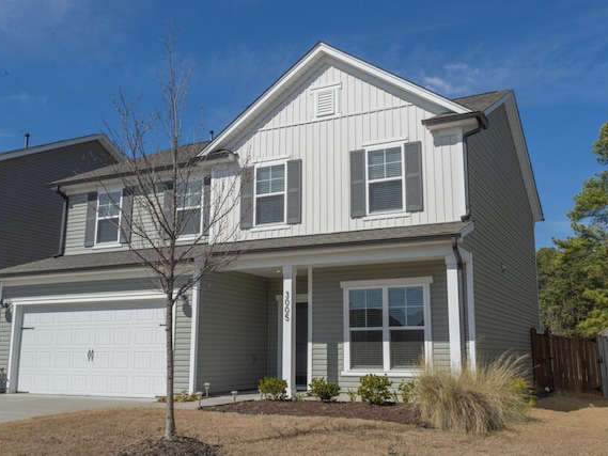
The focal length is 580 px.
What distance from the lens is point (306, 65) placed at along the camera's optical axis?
46.5 ft

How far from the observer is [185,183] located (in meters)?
8.72

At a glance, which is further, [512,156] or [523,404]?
[512,156]

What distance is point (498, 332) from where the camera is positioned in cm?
1361

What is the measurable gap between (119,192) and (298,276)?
225 inches

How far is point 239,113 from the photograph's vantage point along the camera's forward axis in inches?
571

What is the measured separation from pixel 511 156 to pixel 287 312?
8.56 meters

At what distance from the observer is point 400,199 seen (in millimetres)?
12651

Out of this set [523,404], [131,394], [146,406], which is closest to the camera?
[523,404]

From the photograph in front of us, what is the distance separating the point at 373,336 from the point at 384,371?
760 mm

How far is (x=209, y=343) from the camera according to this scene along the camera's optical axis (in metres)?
13.5

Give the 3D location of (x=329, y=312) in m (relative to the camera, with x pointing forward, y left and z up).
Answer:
(13.26, -0.58, -1.92)

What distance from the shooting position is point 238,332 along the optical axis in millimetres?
14591

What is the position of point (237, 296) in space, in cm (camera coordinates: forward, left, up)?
(1461, 166, -171)

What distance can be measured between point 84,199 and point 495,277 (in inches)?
455

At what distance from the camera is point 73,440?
7.62m

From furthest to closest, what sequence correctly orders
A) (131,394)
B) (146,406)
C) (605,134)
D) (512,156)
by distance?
(605,134) > (512,156) > (131,394) > (146,406)

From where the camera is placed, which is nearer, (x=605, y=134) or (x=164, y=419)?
(x=164, y=419)

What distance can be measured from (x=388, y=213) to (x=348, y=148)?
6.05 ft

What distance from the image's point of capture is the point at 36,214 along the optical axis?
21213 millimetres

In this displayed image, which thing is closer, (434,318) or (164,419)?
(164,419)

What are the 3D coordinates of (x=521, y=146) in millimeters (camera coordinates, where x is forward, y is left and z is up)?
(17485, -6498, 2422)

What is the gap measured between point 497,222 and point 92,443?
1076 centimetres
